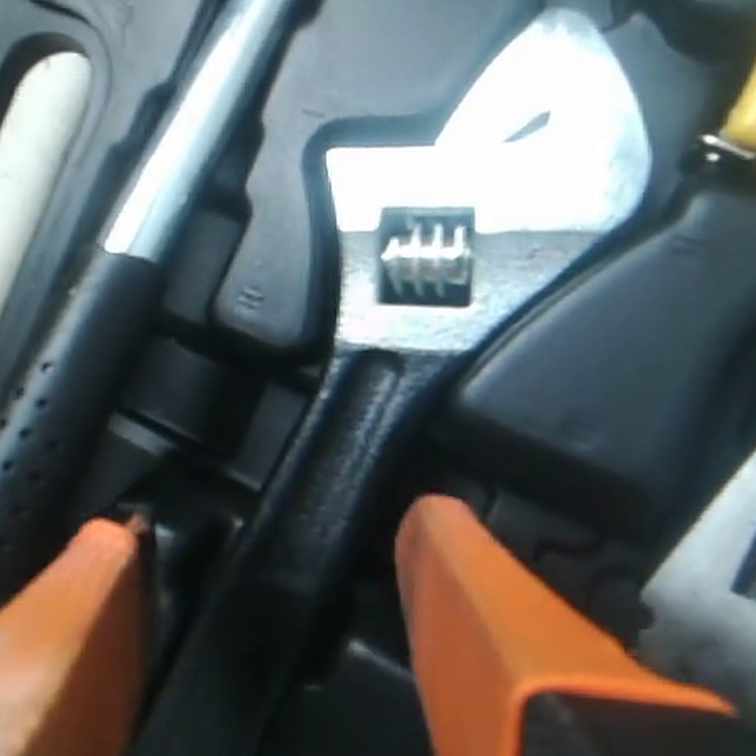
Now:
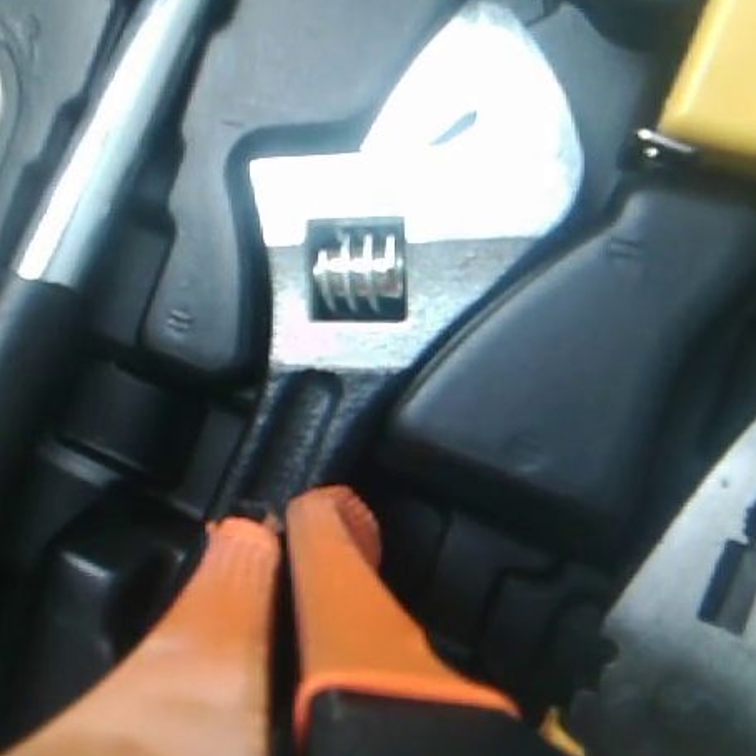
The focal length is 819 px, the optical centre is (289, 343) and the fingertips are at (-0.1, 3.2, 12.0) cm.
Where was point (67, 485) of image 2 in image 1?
[125, 453]
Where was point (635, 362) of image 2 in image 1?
[689, 351]
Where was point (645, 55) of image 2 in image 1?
[712, 66]
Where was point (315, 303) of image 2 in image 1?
[383, 287]
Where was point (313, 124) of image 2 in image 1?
[391, 117]
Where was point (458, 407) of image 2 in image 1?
[518, 388]
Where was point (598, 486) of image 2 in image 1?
[648, 464]
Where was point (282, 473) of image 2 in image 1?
[342, 445]
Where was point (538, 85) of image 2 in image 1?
[611, 91]
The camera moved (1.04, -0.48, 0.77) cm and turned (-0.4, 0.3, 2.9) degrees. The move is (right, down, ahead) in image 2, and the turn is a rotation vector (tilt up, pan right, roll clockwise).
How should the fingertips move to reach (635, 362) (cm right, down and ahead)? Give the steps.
Match in image 1: (689, 351)
Lens distortion: small
With the camera's turn undone = (689, 351) rotated by (0.4, -0.3, -2.9) degrees = (683, 325)
Shift in x = 683 − 635 = 48 px
Pixels from centre = 683 − 289 = 394 px
Depth = (focal length × move right − pixels from centre × move ahead) ÷ shift = (819 × 1.04 − 394 × 0.77) ÷ 48 = (851.76 − 303.38) ÷ 48 = 548.38 ÷ 48 = 11.4 cm
Right of the camera = (x − centre x) × depth ÷ focal length = (635 − 289) × 11.4 ÷ 819 = 4.8 cm
Down from the camera = (y − centre y) × depth ÷ focal length = (362 − 343) × 11.4 ÷ 819 = 0.3 cm
Offset = (right, down, depth) − fingertips = (4.8, 0.3, 11.4) − (-0.1, 3.2, 12.0) = (4.9, -2.9, -0.6) cm
Is that point where the fingertips would close? no
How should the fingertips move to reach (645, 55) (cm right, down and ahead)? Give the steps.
Match in image 1: (712, 66)
Lens distortion: small
With the camera's turn undone = (712, 66) rotated by (0.4, -0.3, -2.9) degrees = (693, 39)
Shift in x = 693 − 645 = 48 px
Pixels from centre = 693 − 289 = 404 px
Depth = (focal length × move right − pixels from centre × move ahead) ÷ shift = (819 × 1.04 − 404 × 0.77) ÷ 48 = (851.76 − 311.08) ÷ 48 = 540.68 ÷ 48 = 11.3 cm
Right of the camera = (x − centre x) × depth ÷ focal length = (645 − 289) × 11.3 ÷ 819 = 4.9 cm
Down from the camera = (y − centre y) × depth ÷ focal length = (55 − 343) × 11.3 ÷ 819 = -4.0 cm
Offset = (right, down, depth) − fingertips = (4.9, -4.0, 11.3) − (-0.1, 3.2, 12.0) = (5.0, -7.2, -0.7) cm
Is that point where the fingertips would close? no
